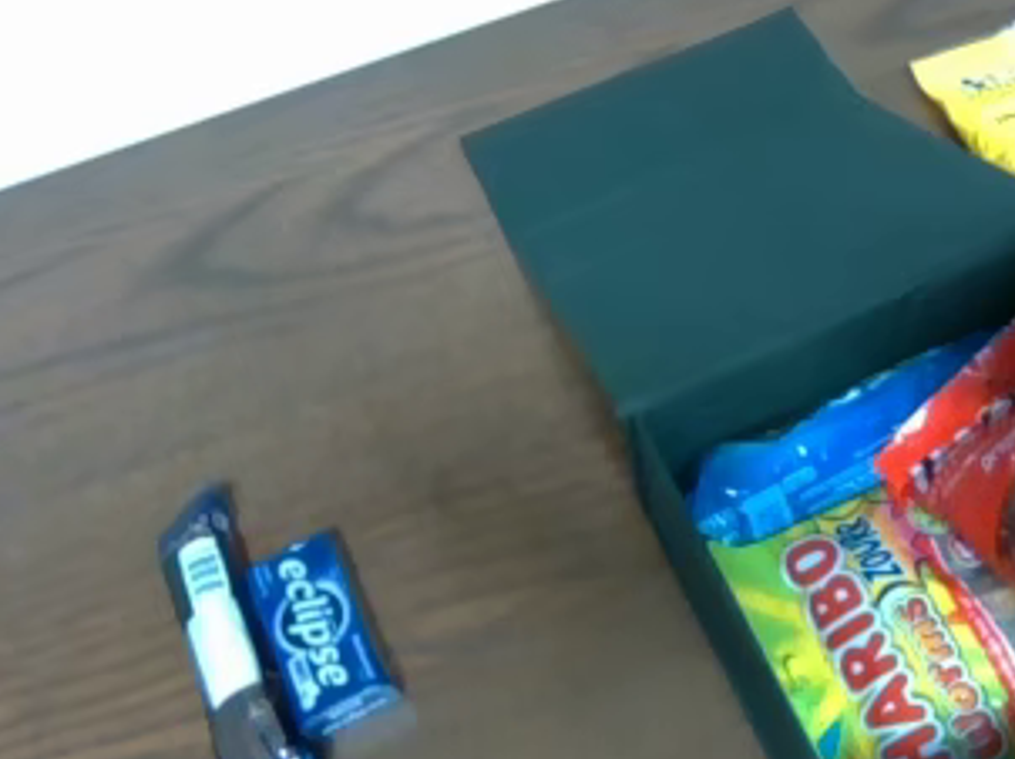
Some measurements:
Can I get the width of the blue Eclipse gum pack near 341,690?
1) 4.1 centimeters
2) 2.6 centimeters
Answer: 1
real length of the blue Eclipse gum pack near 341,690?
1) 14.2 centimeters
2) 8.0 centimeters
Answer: 2
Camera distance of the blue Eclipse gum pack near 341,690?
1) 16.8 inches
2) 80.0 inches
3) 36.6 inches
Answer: 1
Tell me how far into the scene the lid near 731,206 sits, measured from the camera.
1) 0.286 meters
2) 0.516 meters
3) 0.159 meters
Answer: 2
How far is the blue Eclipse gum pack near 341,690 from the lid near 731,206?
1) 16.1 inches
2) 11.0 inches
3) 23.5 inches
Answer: 2
